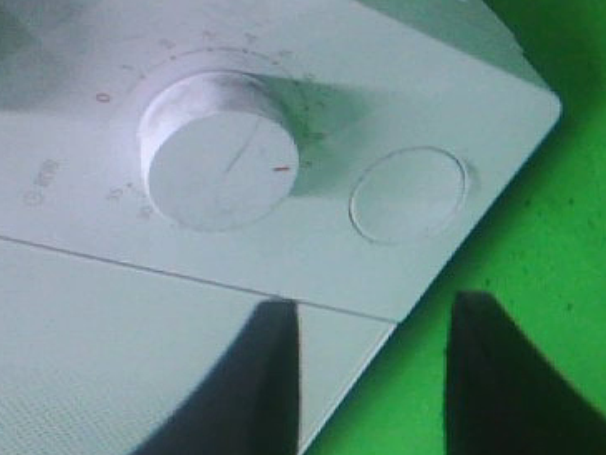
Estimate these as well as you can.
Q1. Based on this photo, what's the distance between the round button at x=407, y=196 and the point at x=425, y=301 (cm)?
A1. Best guess: 5.7 cm.

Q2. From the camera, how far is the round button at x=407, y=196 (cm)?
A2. Approximately 23.2 cm.

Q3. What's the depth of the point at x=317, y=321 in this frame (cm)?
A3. Maybe 26.0 cm.

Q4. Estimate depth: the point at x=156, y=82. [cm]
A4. Looks like 19.4 cm.

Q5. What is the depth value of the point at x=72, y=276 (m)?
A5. Looks like 0.229 m.

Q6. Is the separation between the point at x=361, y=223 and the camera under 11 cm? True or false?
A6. false

